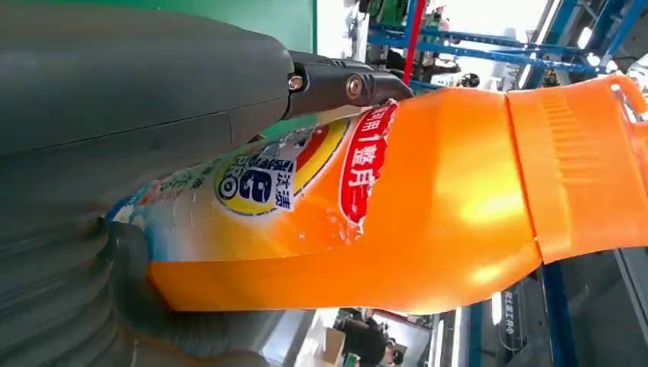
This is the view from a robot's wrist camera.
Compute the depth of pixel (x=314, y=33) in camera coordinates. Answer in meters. Roughly 0.768 m.
